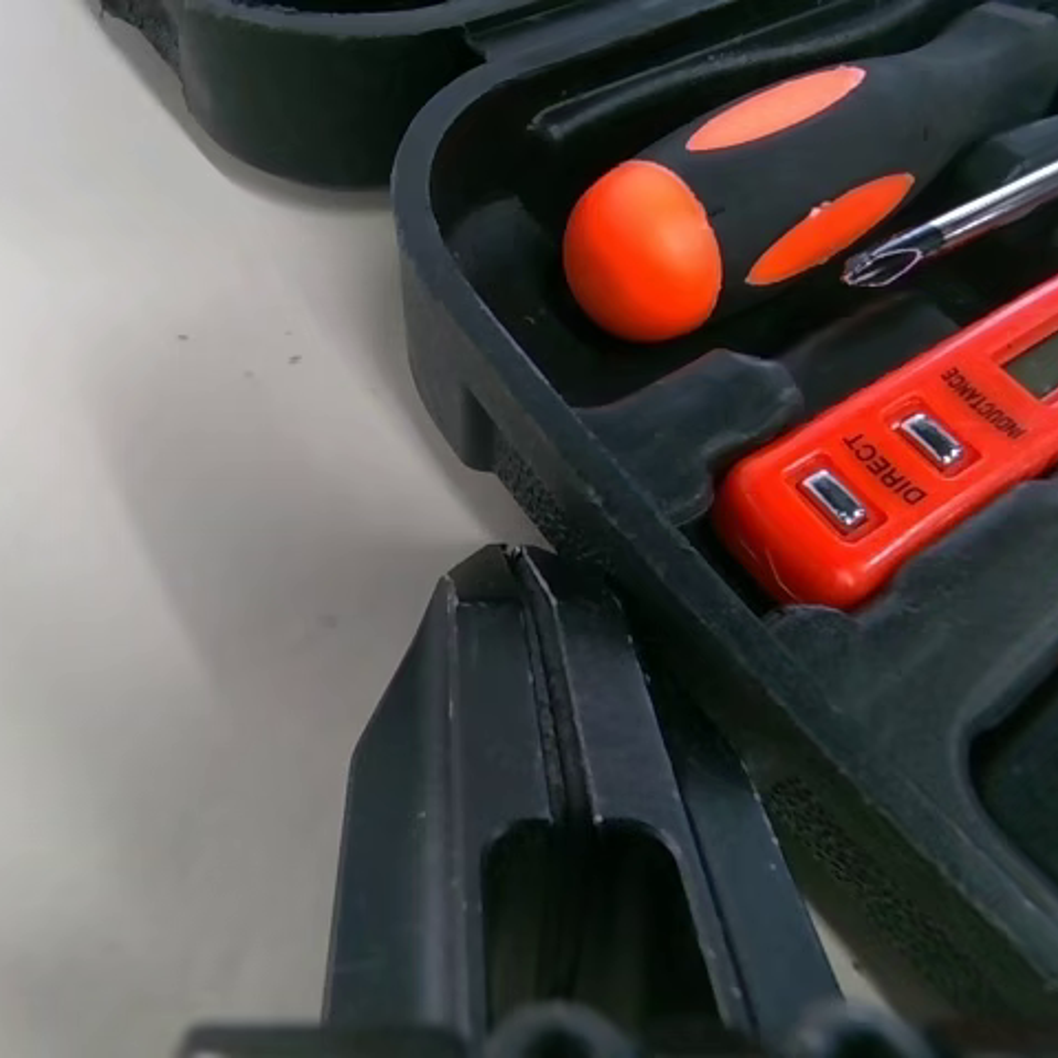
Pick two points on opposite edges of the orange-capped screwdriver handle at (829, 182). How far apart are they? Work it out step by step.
True size ≈ 2.4 cm
Edges: (776, 85), (859, 236)
Apparent size = sqrt((859 - 776)^2 + (236 - 85)^2) = 172 px
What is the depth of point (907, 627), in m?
0.087
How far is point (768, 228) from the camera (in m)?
0.111
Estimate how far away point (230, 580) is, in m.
0.102
